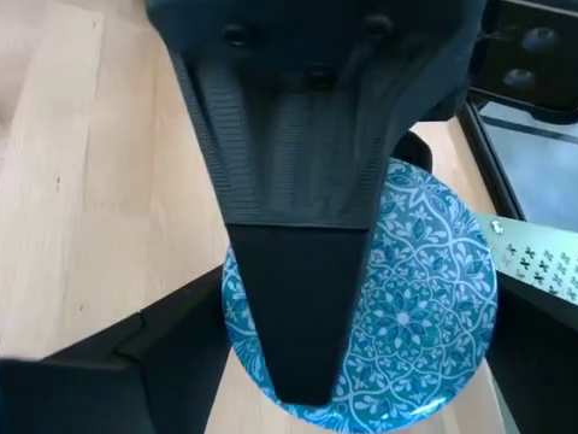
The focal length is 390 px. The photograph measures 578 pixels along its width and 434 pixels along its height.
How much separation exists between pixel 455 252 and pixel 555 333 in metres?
0.024

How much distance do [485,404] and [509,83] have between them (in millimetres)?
291

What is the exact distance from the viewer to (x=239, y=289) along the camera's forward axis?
9.1cm

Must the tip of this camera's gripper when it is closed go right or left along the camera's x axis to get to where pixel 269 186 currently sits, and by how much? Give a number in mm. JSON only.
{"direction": "left", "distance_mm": 23}

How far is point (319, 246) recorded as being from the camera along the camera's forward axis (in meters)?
0.074

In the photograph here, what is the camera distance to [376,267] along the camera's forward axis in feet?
0.273

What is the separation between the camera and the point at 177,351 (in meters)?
0.071

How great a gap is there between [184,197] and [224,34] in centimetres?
25.9

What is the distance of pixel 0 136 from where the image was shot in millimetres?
291

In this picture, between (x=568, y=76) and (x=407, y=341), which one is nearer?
(x=407, y=341)

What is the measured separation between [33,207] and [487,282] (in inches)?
11.37

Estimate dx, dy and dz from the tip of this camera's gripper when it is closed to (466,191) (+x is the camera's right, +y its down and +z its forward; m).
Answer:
(0.193, -0.049, 0.341)

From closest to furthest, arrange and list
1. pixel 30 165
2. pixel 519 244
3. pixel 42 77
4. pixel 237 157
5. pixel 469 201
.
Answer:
pixel 237 157
pixel 519 244
pixel 30 165
pixel 42 77
pixel 469 201

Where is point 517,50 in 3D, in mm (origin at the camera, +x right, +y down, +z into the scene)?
(74, -54, 120)

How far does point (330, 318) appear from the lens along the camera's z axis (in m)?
0.079

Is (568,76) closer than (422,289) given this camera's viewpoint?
No

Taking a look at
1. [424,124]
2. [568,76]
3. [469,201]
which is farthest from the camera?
[424,124]

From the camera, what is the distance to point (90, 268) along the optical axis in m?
0.268

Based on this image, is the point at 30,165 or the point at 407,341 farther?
the point at 30,165

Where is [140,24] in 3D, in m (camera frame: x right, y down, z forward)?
(-0.144, -0.188, 0.392)

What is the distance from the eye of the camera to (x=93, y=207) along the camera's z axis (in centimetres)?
28.9

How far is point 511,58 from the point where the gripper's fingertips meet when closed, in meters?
0.091

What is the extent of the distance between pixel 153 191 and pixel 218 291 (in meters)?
0.240

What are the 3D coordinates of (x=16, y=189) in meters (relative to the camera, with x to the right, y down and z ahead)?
(-0.183, -0.018, 0.277)

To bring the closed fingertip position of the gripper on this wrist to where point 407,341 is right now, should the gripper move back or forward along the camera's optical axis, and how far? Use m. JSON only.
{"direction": "back", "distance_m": 0.026}

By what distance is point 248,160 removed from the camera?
7.3 centimetres

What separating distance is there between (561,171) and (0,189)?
8.381 ft
